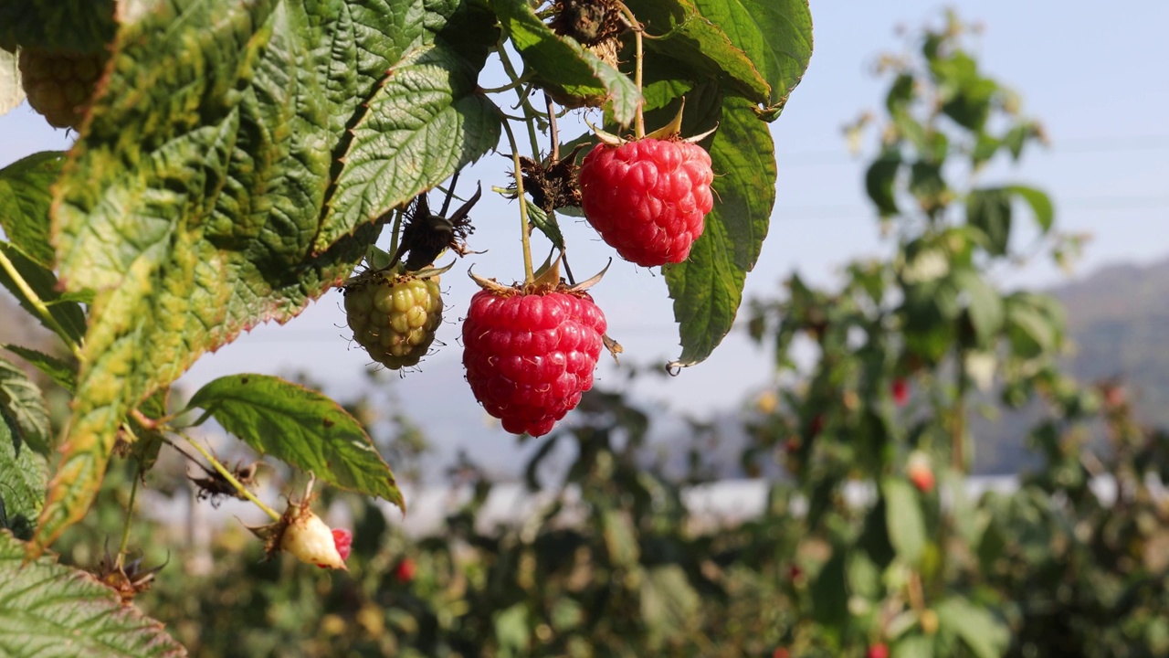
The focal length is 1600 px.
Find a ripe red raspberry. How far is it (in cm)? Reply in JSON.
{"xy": [531, 354], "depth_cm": 24.3}
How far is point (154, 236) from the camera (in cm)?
17.6
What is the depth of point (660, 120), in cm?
24.5
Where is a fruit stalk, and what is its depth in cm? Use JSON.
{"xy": [129, 517], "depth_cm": 24.2}
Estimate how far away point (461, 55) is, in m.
0.212
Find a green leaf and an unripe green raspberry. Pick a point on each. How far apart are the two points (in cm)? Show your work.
Green leaf: at (726, 229), depth ~ 24.4 cm
Unripe green raspberry: at (394, 316), depth ~ 23.9 cm
Offset in the image plane ~ 5.2 cm
Depth offset = 24.4 - 23.9 = 0.5 cm
Total distance = sqrt(offset in the image plane**2 + depth offset**2) = sqrt(5.2**2 + 0.5**2) = 5.2 cm
